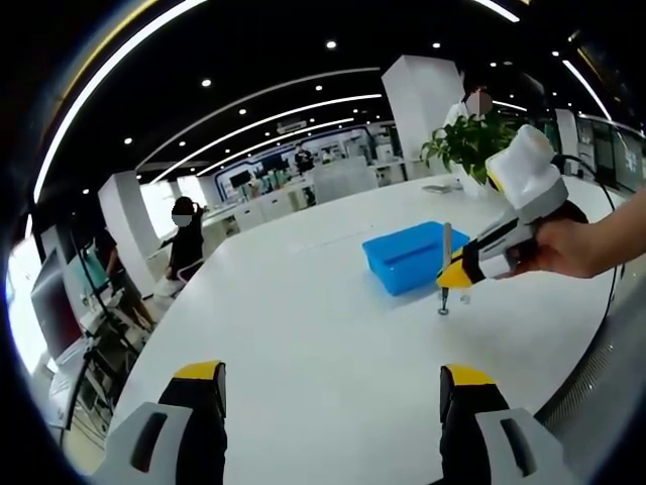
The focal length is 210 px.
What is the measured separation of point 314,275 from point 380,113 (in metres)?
5.577

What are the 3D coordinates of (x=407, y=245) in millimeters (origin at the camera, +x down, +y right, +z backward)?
(-36, 147, -417)

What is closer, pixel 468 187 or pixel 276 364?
pixel 276 364

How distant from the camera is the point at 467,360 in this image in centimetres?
18.9

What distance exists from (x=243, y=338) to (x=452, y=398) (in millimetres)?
343

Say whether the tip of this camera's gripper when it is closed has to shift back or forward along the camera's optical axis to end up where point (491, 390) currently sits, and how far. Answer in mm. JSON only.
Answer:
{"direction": "back", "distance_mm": 53}

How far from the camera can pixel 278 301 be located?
16.02 inches

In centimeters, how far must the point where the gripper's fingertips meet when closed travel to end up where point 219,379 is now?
6.9

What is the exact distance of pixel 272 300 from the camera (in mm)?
417

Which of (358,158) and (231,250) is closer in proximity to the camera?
(231,250)

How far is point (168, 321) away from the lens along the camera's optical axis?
44.8cm

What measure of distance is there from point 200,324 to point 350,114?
5642mm

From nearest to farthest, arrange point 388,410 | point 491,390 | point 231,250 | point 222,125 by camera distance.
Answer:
point 491,390 < point 388,410 < point 231,250 < point 222,125

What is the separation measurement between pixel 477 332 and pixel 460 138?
0.646 m

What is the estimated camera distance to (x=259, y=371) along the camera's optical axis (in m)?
0.260

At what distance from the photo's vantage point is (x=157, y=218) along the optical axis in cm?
351.8

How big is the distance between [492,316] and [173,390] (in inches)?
12.90

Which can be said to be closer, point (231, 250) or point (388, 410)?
point (388, 410)

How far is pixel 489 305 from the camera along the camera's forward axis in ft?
0.796

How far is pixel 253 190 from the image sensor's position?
4819 millimetres

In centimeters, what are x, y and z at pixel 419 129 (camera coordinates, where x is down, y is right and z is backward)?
(-206.0, 130.9, -266.2)

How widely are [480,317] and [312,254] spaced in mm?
433

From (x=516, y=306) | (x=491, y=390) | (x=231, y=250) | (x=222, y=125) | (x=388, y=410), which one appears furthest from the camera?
(x=222, y=125)

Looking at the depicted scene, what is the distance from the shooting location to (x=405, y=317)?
282mm

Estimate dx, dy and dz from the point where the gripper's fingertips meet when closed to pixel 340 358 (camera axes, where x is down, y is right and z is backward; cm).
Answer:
(6.3, 0.4, -13.8)

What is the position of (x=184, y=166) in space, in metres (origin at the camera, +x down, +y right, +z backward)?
(-2.562, -4.010, -4.196)

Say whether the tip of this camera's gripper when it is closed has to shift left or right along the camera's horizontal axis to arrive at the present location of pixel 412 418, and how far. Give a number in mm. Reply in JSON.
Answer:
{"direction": "right", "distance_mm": 71}
